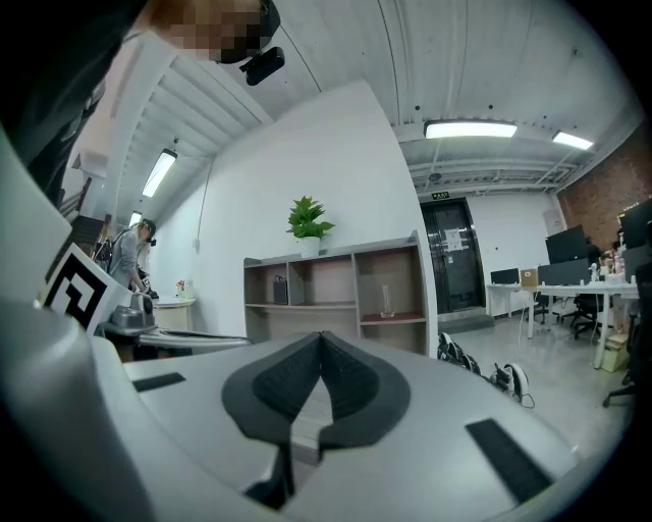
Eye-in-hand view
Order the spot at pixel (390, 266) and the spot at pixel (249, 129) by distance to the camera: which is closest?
Closer: the spot at pixel (390, 266)
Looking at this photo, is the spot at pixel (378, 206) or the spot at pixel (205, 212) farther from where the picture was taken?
It's the spot at pixel (205, 212).
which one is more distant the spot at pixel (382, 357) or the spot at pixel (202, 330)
The spot at pixel (202, 330) is further away.
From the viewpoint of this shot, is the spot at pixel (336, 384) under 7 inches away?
yes
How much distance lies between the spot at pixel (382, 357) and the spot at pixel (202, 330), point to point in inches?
Somewhere around 68.5 inches.
